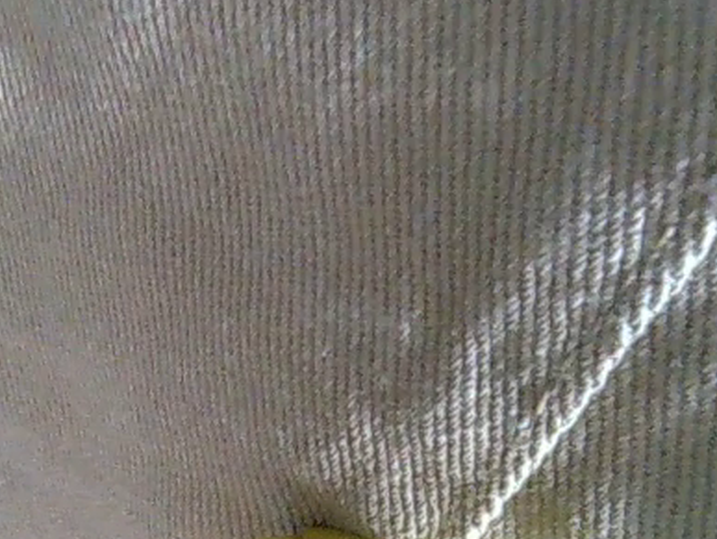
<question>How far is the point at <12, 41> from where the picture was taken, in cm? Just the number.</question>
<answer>8.5</answer>
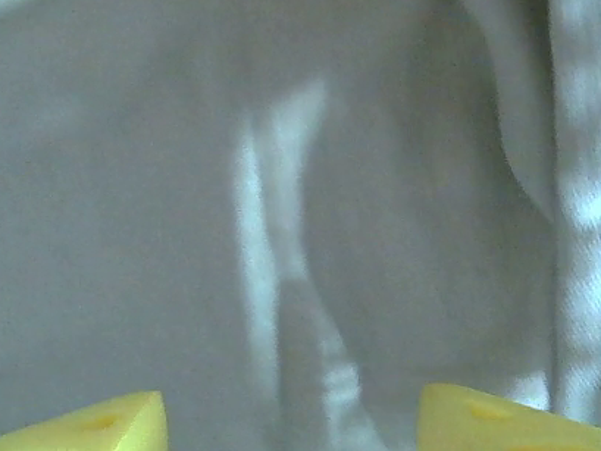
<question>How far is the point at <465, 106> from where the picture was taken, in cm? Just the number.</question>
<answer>19.6</answer>
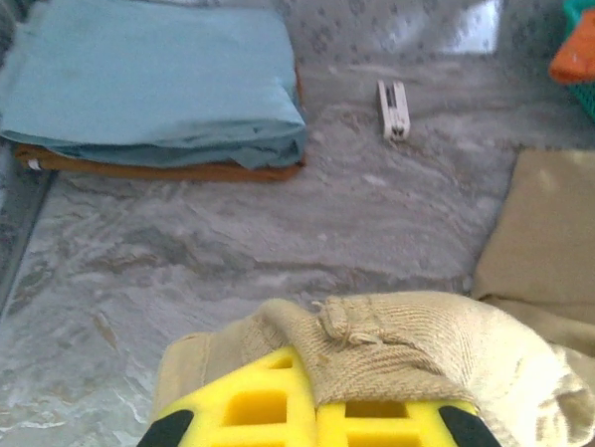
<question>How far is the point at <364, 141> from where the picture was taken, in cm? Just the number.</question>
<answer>56.2</answer>
